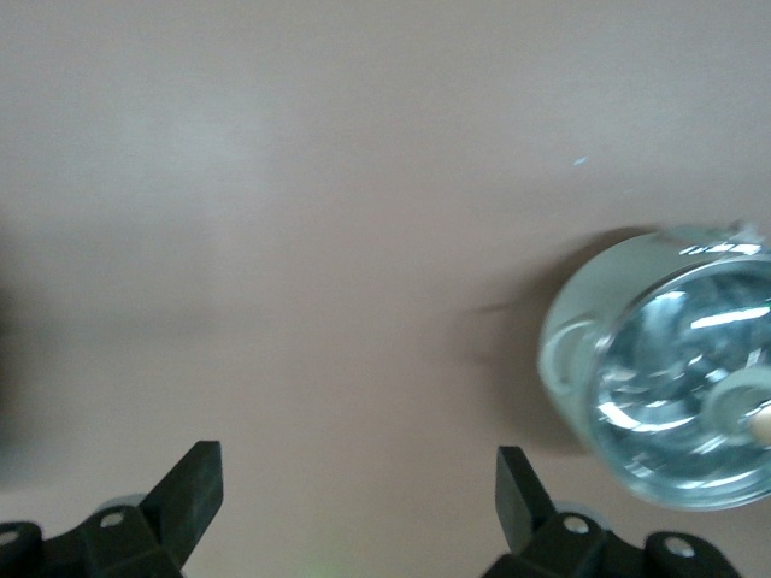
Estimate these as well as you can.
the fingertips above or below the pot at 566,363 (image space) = below
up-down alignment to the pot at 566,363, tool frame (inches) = down: 1.0
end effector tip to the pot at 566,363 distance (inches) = 12.5
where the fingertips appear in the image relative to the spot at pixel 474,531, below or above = above
